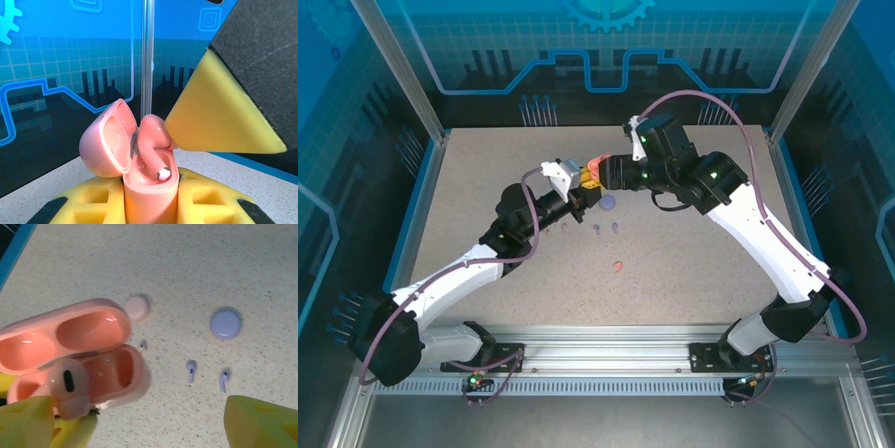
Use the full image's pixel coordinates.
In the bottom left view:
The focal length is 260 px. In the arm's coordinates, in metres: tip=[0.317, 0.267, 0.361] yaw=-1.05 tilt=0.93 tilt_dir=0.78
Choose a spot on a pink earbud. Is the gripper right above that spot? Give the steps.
Pink earbud: pixel (68, 385)
Spot straight below the gripper: (213, 424)
Offset right in the image ≈ -0.029 m
Offset up in the image ≈ 0.008 m
Image right, in the arm's axes = (cos(yaw), sin(yaw)) = (cos(-1.05), sin(-1.05)) = (0.498, -0.867)
Image up, in the arm's axes = (-sin(yaw), cos(yaw)) = (0.867, 0.498)
Move = offset right × image right + offset up × image up = -0.029 × (0.498, -0.867) + 0.008 × (0.867, 0.498) = (-0.008, 0.029) m
Goal = tip + move = (0.317, 0.267) + (-0.008, 0.029) = (0.309, 0.296) m
Distance to move = √((-0.008)² + 0.029²) = 0.030 m
Lined up (within 0.02 m)? 0.030 ≥ 0.02, so no
